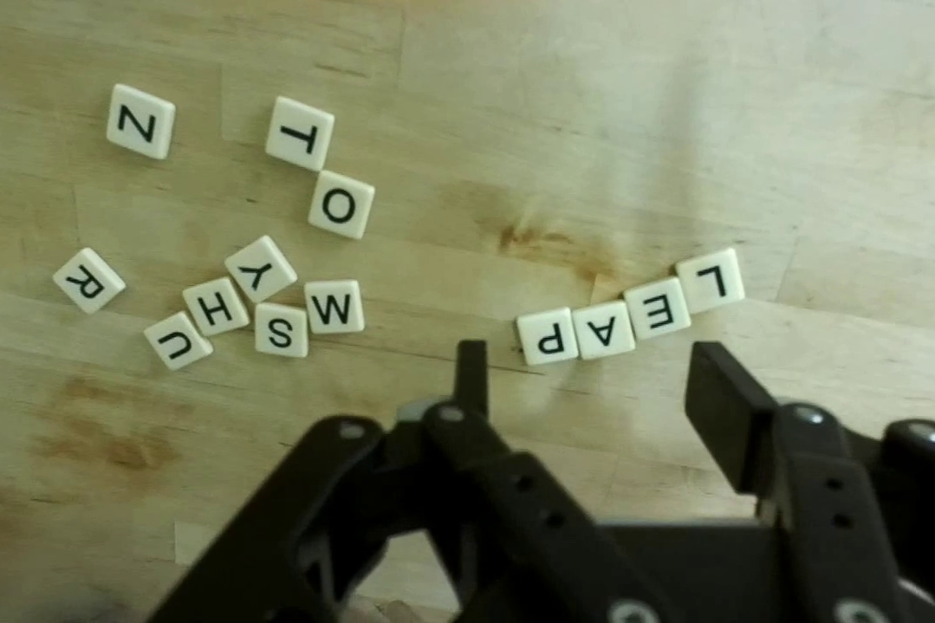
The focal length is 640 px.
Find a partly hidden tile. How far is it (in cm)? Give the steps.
Location: (217, 308)
Edge pixels: (207, 282), (224, 331)
Apparent size = √((224 - 207)² + (331 - 282)²) = 52 px
Physical size ≈ 1.9 cm
Distance from the camera = focal length · physical size / apparent size = 640 · 1.9 / 52 = 23.4 cm
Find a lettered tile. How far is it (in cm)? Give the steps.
Location: (143, 113)
Edge pixels: (130, 149), (150, 94)
Apparent size = √((150 - 130)² + (149 - 94)²) = 59 px
Physical size ≈ 1.9 cm
Distance from the camera = focal length · physical size / apparent size = 640 · 1.9 / 59 = 20.6 cm
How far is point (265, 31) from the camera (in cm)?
19.5
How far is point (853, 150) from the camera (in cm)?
19.5
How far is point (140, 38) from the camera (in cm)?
19.9
